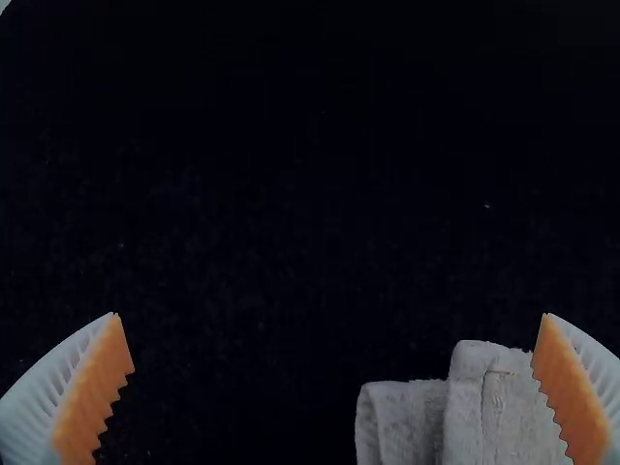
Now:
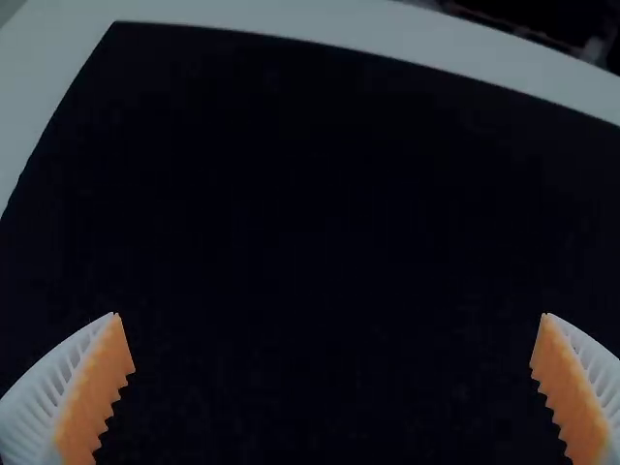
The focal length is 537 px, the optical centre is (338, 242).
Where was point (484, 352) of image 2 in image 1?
[608, 114]
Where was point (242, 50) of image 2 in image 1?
out of view
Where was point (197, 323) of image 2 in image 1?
[272, 27]
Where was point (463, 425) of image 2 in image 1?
[598, 183]
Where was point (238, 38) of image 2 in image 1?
out of view
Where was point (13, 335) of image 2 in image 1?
[29, 56]
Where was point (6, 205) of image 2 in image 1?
out of view
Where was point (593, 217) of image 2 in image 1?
out of view
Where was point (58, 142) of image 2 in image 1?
out of view
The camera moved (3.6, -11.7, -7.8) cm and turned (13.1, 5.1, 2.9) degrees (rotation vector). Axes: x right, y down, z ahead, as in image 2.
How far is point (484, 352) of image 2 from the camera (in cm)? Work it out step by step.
In image 1: (608, 114)
Lens distortion: too large to triangulate
Depth ≈ 43.8 cm
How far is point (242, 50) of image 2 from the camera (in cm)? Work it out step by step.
In image 1: out of view, so can't triangulate
Depth ≈ 67.8 cm
